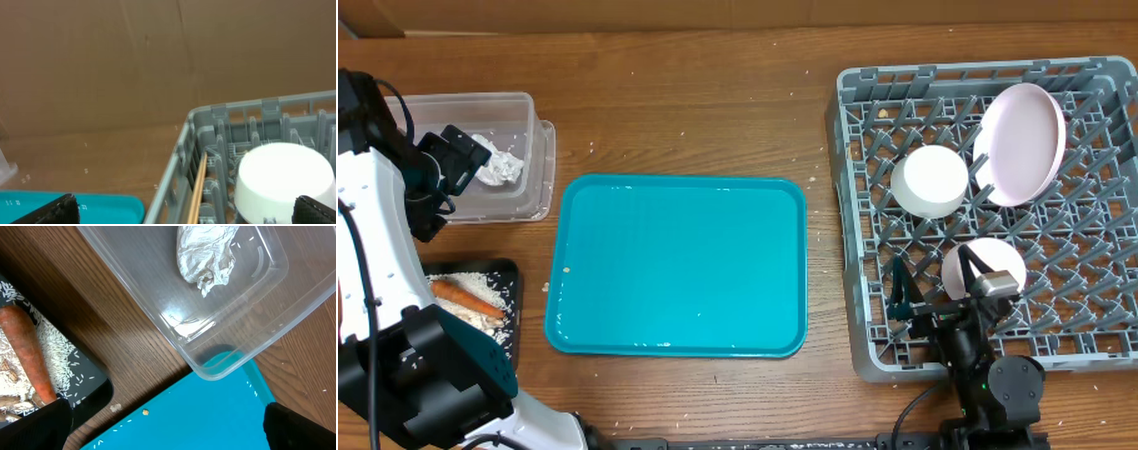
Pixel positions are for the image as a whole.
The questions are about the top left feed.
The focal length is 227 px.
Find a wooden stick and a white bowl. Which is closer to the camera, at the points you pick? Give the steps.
Wooden stick: pixel (194, 203), depth: about 32.4 cm
White bowl: pixel (284, 182), depth: about 23.1 cm
Compare the depths: 23.1 < 32.4
Closer to the camera: white bowl
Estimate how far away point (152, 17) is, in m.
0.557
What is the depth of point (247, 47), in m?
0.541
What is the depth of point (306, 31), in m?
0.502
